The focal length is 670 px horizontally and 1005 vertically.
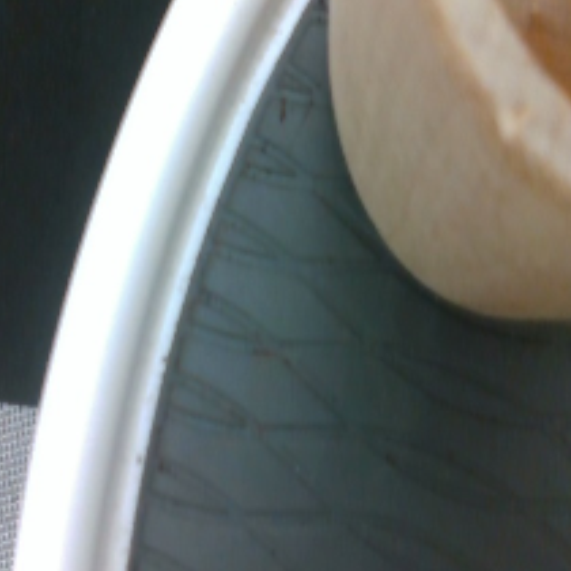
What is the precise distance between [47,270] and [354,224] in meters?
0.22

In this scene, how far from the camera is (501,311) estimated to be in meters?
0.10

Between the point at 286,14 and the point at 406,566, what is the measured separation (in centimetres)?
6.6

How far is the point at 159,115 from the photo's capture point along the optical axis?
10.9cm

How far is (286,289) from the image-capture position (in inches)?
4.58

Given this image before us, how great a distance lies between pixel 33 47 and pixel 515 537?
26.9cm

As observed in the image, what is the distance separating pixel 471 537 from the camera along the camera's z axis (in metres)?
0.11

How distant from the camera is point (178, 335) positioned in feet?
0.38

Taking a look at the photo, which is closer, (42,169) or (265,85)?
(265,85)

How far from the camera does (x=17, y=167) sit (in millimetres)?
305

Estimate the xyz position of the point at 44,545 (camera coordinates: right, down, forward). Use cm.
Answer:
(-3.7, 2.7, 10.5)

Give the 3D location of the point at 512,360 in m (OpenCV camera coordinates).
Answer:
(0.039, 0.009, 0.115)

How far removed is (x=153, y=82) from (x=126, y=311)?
0.03 m

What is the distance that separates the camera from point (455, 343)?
115 millimetres

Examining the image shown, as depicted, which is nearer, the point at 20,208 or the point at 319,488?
the point at 319,488

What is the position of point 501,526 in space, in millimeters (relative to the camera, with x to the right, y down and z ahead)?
(36, 27, 113)

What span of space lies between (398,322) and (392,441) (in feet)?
0.04

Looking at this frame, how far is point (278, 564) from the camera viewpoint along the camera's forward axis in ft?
0.37

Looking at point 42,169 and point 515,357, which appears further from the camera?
point 42,169

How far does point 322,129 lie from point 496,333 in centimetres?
3.8

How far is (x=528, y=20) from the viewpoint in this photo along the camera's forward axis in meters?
0.10
